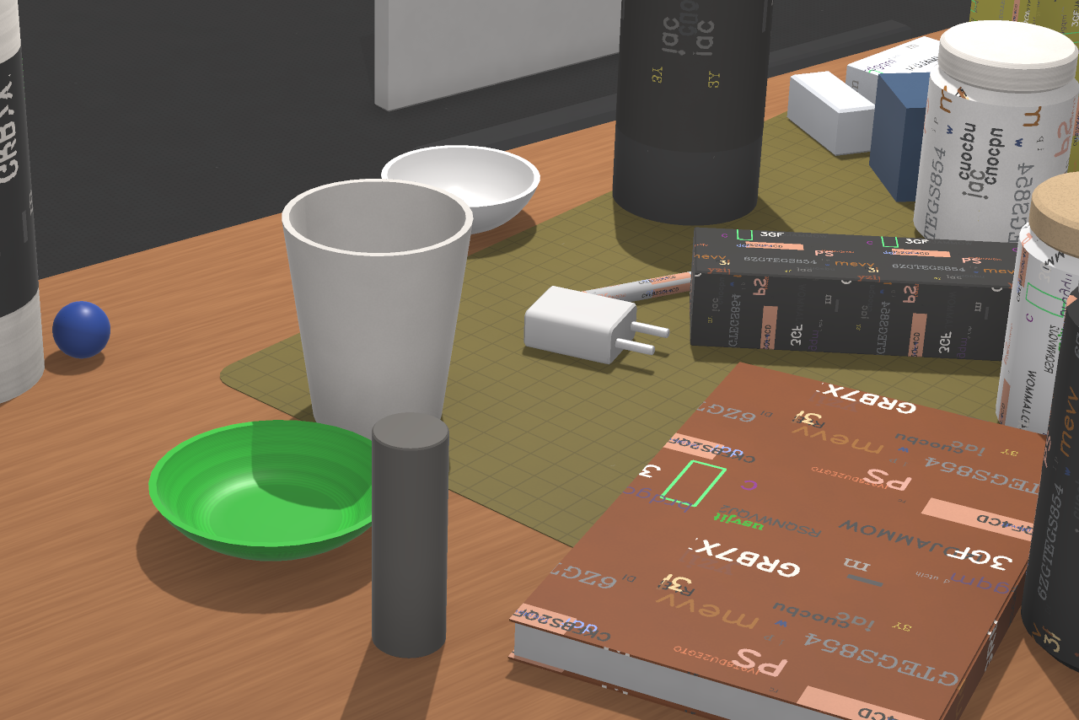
**Question:** Does the camera see the cup at (376,299) at a greater distance than the surface at (566,96)? (yes/no)
**Answer:** no

**Question:** Distance from camera: which is greater, the surface at (40,700) or the bowl at (267,489)?
**Answer:** the bowl at (267,489)

**Question:** The surface at (847,7) from the cup at (376,299), distance?
**Answer:** ~2.865 meters

**Question:** Of the surface at (429,341) and the cylinder at (410,534), which is a longer way from the camera?
**Answer:** the surface at (429,341)

**Question:** Report the depth value at the surface at (415,383).
**Answer:** ~0.971 meters

